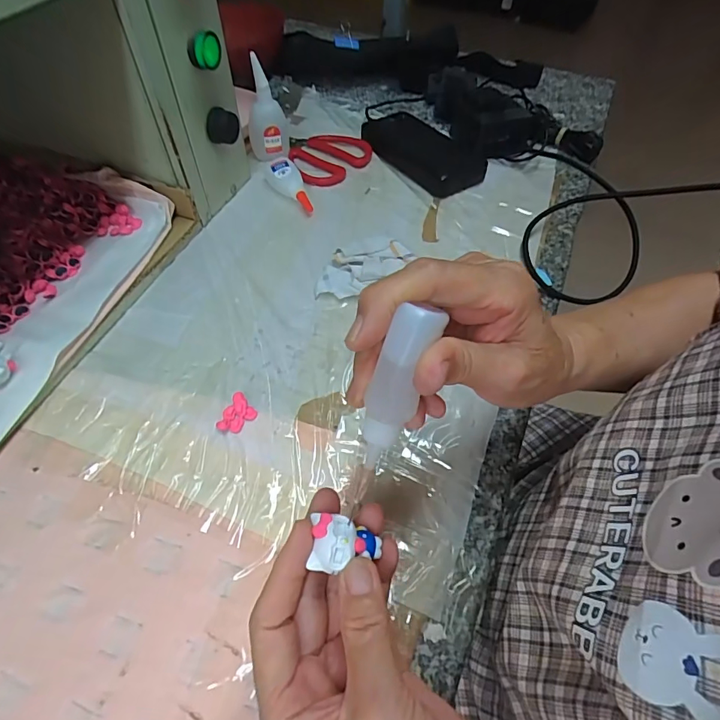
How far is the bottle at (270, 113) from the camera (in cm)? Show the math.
Opposite edges: (253, 52), (262, 161)
True span ≈ 12.4 cm
Span in pixels = sqrt((262 - 253)^2 + (161 - 52)^2) = 109 px
Focal length ≈ 450 px
Distance from the camera = focal length * true span / span in pixels = 450 * 12.4 / 109 = 51.2 cm
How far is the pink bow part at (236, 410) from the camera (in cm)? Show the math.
Opposite edges: (244, 394), (220, 432)
True span ≈ 3.3 cm
Span in pixels = sqrt((244 - 220)^2 + (432 - 394)^2) = 45 px
Distance from the camera = focal length * true span / span in pixels = 450 * 3.3 / 45 = 33.0 cm
